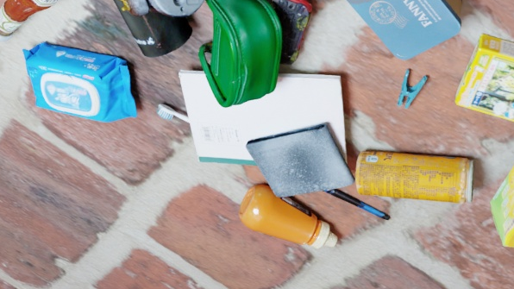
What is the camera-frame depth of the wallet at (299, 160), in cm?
103.1
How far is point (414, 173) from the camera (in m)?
0.982
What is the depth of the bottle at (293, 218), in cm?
113.9
